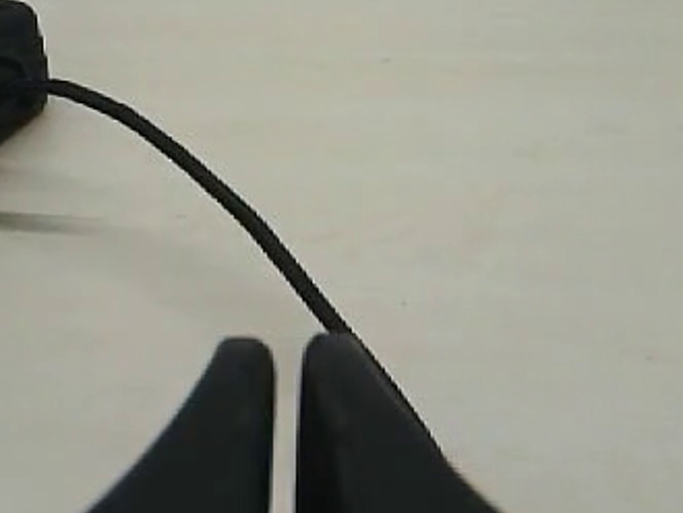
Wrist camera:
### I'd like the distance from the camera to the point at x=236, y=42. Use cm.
Roughly 58.7 centimetres.

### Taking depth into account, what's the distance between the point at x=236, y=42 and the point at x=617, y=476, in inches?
Estimated: 13.4 inches.

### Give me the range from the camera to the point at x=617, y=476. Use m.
About 0.352 metres.

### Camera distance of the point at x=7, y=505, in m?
Approximately 0.328 metres.

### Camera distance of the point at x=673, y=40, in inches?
Approximately 23.9 inches.

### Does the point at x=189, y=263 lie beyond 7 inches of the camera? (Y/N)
Y

